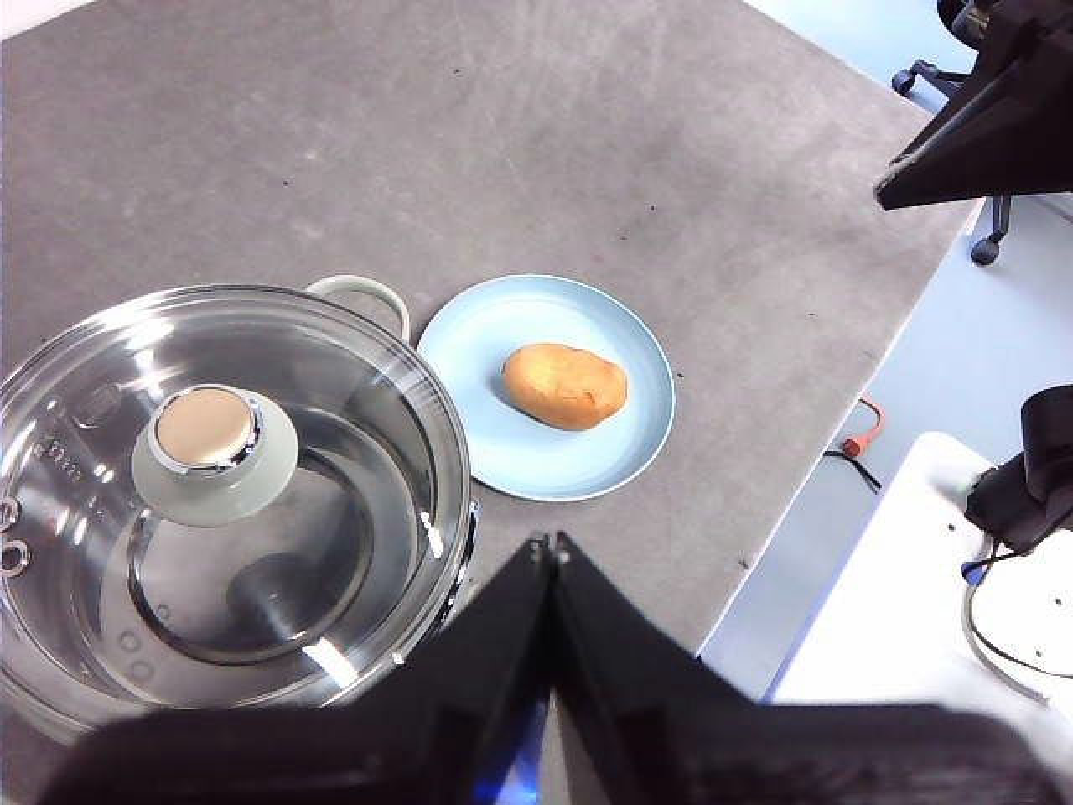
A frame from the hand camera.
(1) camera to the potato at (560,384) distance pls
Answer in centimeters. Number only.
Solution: 54.5
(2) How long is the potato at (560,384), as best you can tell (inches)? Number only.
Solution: 3.4
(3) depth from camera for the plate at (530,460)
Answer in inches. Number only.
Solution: 22.3
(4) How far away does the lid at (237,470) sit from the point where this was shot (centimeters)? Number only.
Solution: 33.5
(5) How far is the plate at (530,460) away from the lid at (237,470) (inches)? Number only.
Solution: 10.4
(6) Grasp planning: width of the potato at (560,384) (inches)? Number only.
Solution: 2.4
